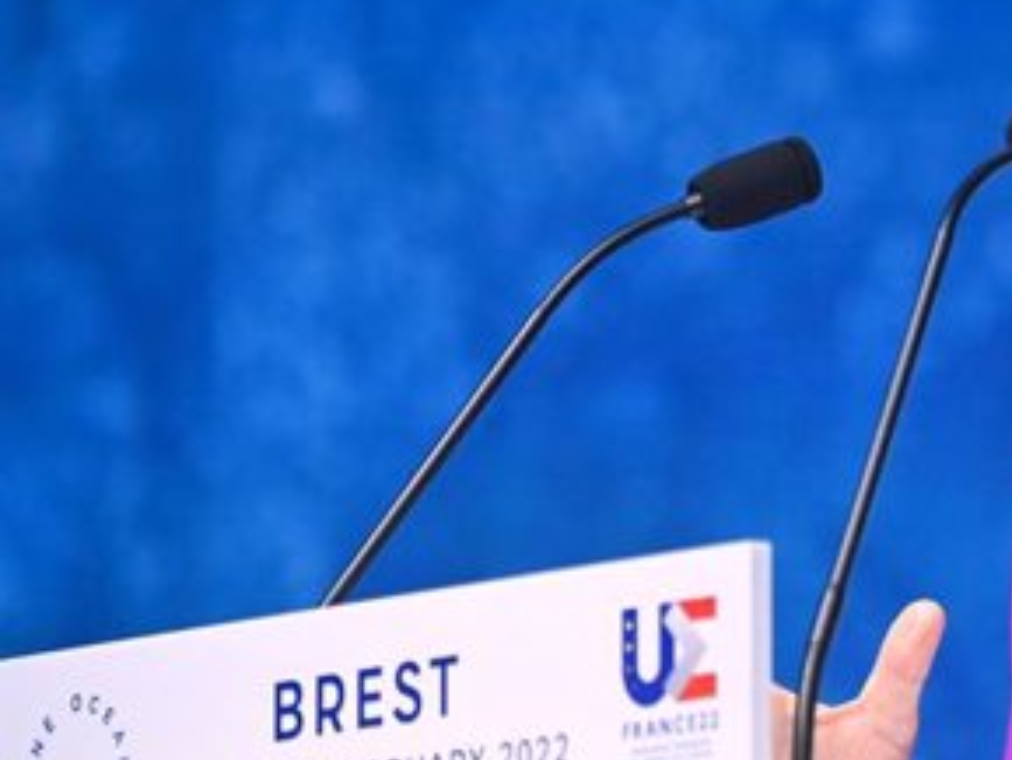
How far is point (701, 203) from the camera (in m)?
4.950
